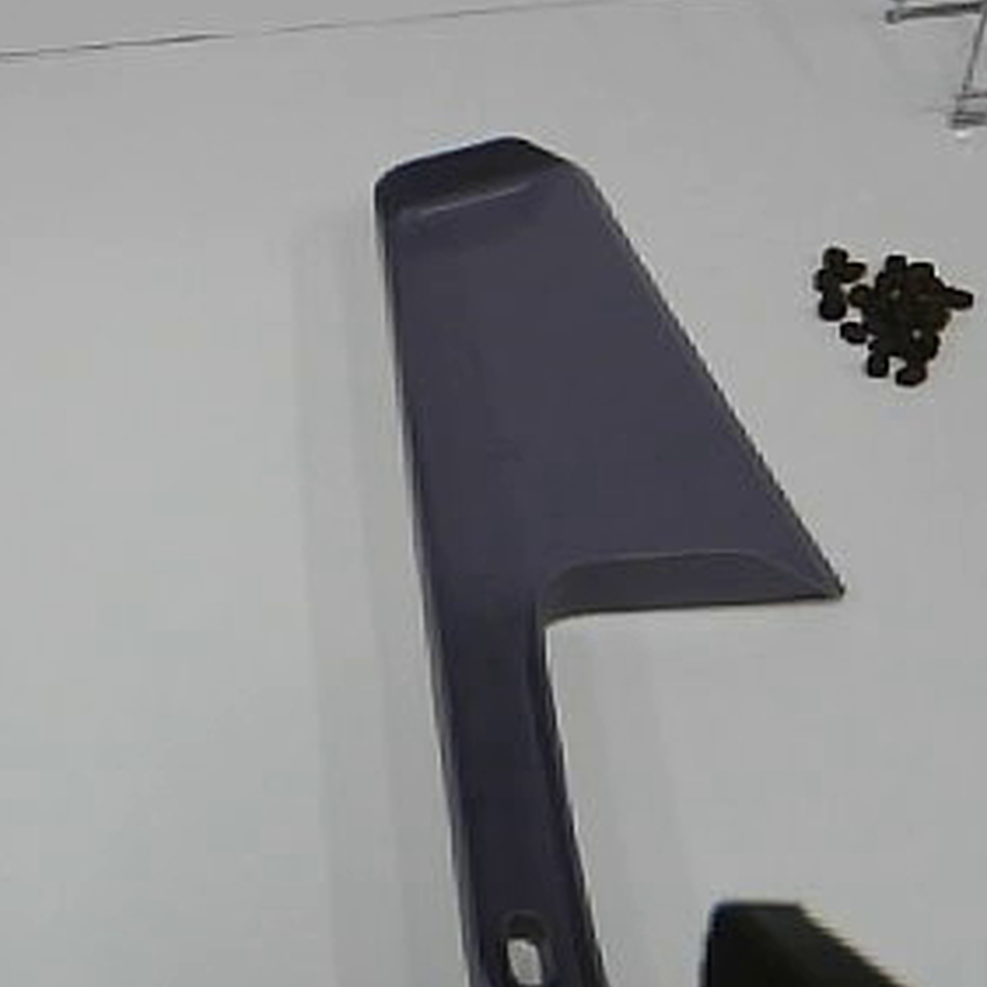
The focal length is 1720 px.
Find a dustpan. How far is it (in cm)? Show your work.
Position in the image: (586, 481)
Opposite edges: (424, 618), (831, 569)
Size in pixels = √((831 − 424)² + (618 − 569)²) = 410 px
Actual size ≈ 9.8 cm
Distance from the camera = focal length × actual size ÷ size in pixels = 1720 × 9.8 ÷ 410 = 41.1 cm
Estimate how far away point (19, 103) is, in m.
0.56
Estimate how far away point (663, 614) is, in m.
0.41
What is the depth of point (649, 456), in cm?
44.0
